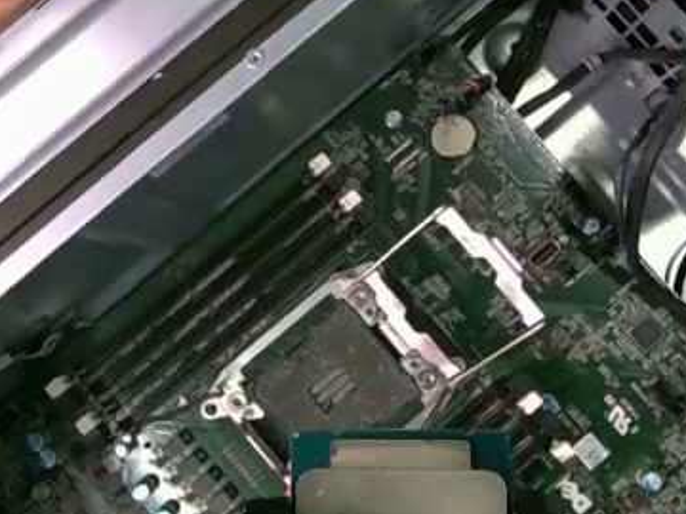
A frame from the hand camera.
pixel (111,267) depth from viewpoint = 303 millimeters
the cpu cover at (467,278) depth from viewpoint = 337 millimeters
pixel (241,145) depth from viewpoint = 279 millimeters
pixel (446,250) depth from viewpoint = 338 millimeters
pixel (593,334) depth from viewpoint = 335 millimeters
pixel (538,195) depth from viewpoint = 338 millimeters
